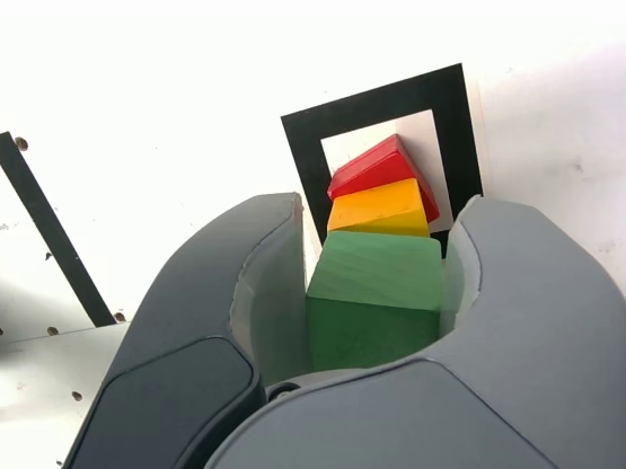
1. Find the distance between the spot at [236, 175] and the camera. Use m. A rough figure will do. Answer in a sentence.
From the lens, the spot at [236, 175] is about 0.26 metres away.
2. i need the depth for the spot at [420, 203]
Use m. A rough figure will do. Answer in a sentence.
The depth of the spot at [420, 203] is 0.18 metres.
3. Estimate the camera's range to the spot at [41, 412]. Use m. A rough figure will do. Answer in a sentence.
Along the camera's viewing axis, the spot at [41, 412] is 0.38 metres out.
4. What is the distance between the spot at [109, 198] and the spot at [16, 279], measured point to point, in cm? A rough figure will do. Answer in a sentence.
The straight-line distance between the spot at [109, 198] and the spot at [16, 279] is 11 centimetres.
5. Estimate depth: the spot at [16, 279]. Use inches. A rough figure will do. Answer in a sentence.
The distance from the camera to the spot at [16, 279] is 13 inches.
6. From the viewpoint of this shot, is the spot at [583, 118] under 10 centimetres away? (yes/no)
no
